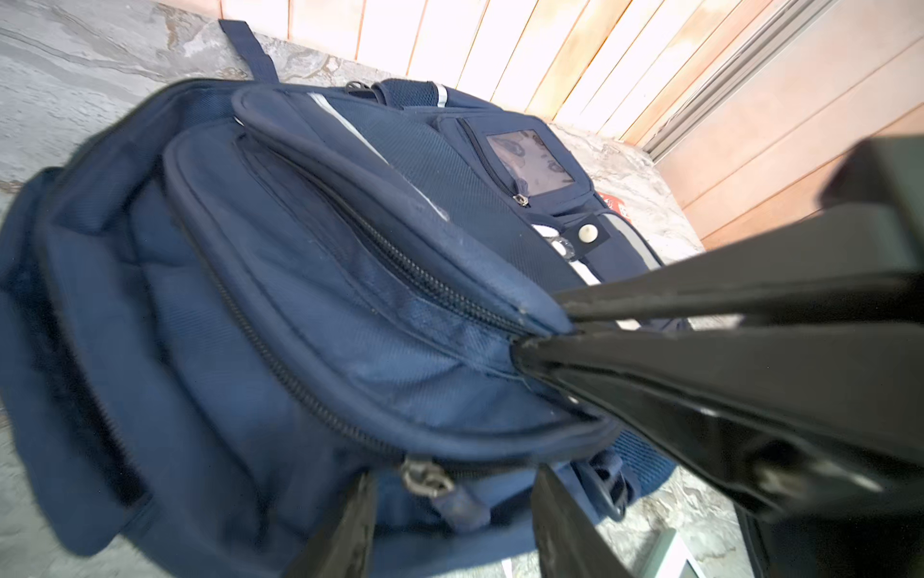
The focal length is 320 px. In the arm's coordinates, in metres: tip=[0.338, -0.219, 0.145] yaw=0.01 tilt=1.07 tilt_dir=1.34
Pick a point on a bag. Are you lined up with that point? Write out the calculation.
Bag: at (280, 268)
Where the gripper would land if lowered vertically: (450, 484)
Gap right in the image ~ -0.058 m
Gap up in the image ~ 0.057 m
Image right, in the arm's axes = (cos(yaw), sin(yaw)) = (cos(0.01), sin(0.01)) = (1.000, 0.010)
Image up, in the arm's axes = (-sin(yaw), cos(yaw)) = (-0.010, 1.000)
Move = gap right * image right + gap up * image up = -0.058 * (1.000, 0.010) + 0.057 * (-0.010, 1.000) = (-0.059, 0.056) m
Goal = tip + move = (0.338, -0.219) + (-0.059, 0.056) = (0.279, -0.163) m
Length of the move = sqrt((-0.059)**2 + 0.056**2) = 0.081 m
Lined up (within 0.02 m)? 0.081 >= 0.02, so no
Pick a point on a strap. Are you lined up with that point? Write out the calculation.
Strap: at (235, 29)
Where the gripper would land if lowered vertically: (450, 484)
Gap right in the image ~ -0.178 m
Gap up in the image ~ 0.380 m
Image right, in the arm's axes = (cos(yaw), sin(yaw)) = (cos(0.01), sin(0.01)) = (1.000, 0.010)
Image up, in the arm's axes = (-sin(yaw), cos(yaw)) = (-0.010, 1.000)
Move = gap right * image right + gap up * image up = -0.178 * (1.000, 0.010) + 0.380 * (-0.010, 1.000) = (-0.182, 0.378) m
Goal = tip + move = (0.338, -0.219) + (-0.182, 0.378) = (0.156, 0.159) m
Length of the move = sqrt((-0.182)**2 + 0.378**2) = 0.420 m
Lined up (within 0.02 m)? 0.420 >= 0.02, so no
